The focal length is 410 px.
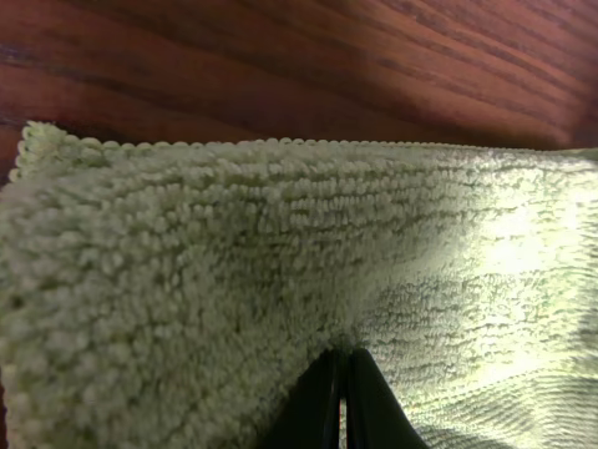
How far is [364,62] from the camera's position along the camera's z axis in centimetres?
9.6

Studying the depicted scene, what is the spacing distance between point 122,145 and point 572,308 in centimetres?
14.3

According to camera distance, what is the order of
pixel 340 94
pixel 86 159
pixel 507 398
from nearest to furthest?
pixel 86 159 < pixel 340 94 < pixel 507 398

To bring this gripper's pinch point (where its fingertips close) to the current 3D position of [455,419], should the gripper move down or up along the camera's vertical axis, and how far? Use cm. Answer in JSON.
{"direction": "down", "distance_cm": 2.2}

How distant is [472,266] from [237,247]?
2.59 inches

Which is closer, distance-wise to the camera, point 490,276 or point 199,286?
point 199,286

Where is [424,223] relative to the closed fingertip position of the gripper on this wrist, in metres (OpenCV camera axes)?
(0.022, -0.034, 0.002)

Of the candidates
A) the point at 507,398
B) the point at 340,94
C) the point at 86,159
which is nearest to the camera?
the point at 86,159

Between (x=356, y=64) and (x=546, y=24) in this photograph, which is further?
(x=546, y=24)

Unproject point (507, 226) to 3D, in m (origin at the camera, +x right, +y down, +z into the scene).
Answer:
(0.059, 0.001, 0.109)

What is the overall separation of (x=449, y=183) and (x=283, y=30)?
2.06 inches

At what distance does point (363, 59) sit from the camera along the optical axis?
0.314 ft

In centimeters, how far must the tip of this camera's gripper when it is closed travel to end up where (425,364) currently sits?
2.6

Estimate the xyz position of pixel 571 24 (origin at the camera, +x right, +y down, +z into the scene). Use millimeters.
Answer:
(94, -69, 130)

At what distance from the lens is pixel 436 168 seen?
96mm

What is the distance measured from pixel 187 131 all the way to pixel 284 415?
0.178 ft

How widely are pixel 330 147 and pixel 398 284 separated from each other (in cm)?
3.7

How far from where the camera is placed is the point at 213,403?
0.253 ft

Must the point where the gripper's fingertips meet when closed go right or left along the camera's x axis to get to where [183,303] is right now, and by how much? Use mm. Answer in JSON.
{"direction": "left", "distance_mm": 29}

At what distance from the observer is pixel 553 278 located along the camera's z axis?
0.122 meters

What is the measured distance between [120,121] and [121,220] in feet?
0.064

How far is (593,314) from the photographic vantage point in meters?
0.133

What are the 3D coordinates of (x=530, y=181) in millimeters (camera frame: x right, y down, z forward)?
(65, -12, 108)

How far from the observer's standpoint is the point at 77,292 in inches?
2.53

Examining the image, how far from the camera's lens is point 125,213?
69 millimetres

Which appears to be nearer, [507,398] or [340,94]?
[340,94]

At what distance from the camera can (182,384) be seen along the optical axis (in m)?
0.074
